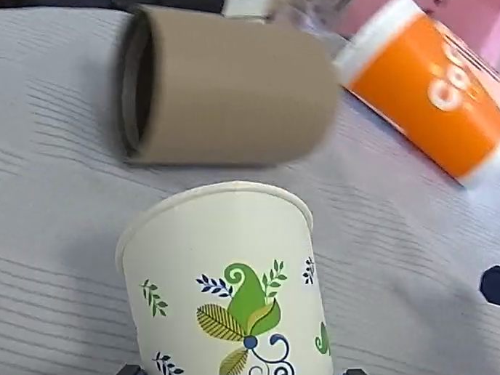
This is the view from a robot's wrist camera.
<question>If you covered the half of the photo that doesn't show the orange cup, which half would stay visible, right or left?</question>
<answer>right</answer>
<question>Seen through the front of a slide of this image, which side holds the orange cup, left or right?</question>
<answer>right</answer>
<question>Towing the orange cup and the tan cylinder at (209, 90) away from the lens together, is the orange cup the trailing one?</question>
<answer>no</answer>
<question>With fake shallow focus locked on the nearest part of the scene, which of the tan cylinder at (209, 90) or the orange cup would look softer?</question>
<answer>the orange cup</answer>
